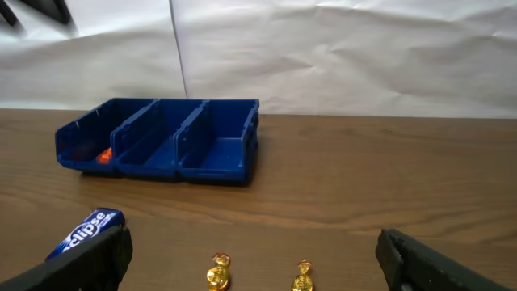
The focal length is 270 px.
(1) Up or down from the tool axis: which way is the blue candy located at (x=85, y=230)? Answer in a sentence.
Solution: It's down.
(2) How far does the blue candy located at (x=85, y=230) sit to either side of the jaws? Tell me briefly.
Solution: Approximately 7.8 inches left.
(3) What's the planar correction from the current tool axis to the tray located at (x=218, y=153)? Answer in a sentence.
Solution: The gripper should go 2.9 inches left and 6.2 inches down.
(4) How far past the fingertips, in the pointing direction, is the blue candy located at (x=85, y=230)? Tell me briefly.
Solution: Roughly 5.5 inches ahead of the tips.
